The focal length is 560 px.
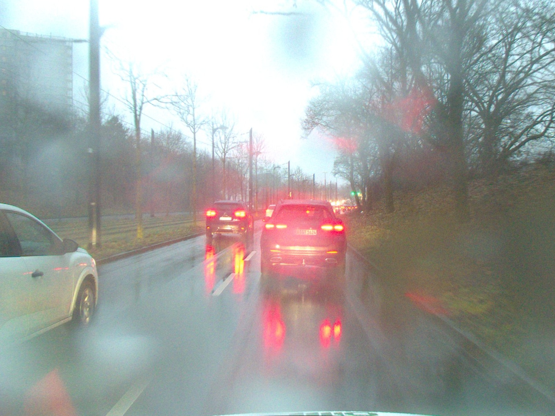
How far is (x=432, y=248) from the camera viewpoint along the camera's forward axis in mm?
13513

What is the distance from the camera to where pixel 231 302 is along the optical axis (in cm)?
1093

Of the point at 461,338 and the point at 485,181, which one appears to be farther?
the point at 485,181

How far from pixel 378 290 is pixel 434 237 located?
168 inches

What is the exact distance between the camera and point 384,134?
86.9 ft

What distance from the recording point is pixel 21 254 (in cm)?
503

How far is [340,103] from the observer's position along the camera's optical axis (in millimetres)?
28518

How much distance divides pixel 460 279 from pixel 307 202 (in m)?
3.35

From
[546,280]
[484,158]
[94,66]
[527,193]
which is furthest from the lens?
[484,158]

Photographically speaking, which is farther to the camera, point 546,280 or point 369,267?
point 369,267

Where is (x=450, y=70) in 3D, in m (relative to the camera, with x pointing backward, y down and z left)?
(-14.28, -3.40, -4.48)

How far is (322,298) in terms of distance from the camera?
11.1 meters

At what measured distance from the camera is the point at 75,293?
6182 mm

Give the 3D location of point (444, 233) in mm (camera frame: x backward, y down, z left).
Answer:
(-14121, 631, -4257)

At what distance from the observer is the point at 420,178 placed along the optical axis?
29406 millimetres

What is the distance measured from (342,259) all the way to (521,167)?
10.6m

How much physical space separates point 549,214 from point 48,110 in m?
28.7

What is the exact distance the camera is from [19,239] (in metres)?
5.18

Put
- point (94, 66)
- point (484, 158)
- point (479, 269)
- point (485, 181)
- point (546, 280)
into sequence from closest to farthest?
point (546, 280) < point (479, 269) < point (94, 66) < point (485, 181) < point (484, 158)

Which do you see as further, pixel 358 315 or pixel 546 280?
pixel 358 315

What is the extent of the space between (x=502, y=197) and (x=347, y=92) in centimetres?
1675

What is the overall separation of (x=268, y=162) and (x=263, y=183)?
42cm

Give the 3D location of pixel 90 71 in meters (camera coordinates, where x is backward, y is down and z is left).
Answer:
(-15.86, -3.63, 5.21)
